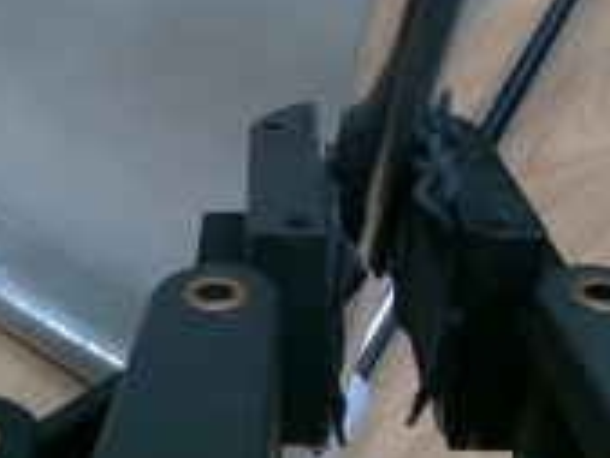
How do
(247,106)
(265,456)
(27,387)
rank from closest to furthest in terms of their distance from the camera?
(265,456) < (27,387) < (247,106)

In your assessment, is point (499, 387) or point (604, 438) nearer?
point (604, 438)

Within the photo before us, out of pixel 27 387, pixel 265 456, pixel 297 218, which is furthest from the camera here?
pixel 27 387

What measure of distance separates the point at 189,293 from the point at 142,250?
111mm

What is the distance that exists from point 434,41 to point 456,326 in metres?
0.030

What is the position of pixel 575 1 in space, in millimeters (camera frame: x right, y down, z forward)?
(106, -89, 304)

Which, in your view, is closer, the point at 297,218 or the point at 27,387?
the point at 297,218

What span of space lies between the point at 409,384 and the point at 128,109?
4.20 inches

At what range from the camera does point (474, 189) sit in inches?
3.31

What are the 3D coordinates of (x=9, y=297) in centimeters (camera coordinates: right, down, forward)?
(-6.3, 1.4, 16.7)

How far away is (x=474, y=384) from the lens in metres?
0.083

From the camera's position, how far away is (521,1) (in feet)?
0.976

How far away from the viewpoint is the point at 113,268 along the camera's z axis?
0.177 meters

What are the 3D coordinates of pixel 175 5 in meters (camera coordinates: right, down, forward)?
(-0.043, -0.074, 0.252)

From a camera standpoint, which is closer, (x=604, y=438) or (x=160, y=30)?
(x=604, y=438)

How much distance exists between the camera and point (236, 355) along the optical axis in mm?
67

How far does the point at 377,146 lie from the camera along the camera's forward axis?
3.58 inches

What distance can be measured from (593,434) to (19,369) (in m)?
0.123

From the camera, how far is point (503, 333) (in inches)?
3.17

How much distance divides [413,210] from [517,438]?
2.7 cm

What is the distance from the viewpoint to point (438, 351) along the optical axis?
8.3 centimetres

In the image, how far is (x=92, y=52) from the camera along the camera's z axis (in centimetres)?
22.9

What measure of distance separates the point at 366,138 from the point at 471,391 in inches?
1.18
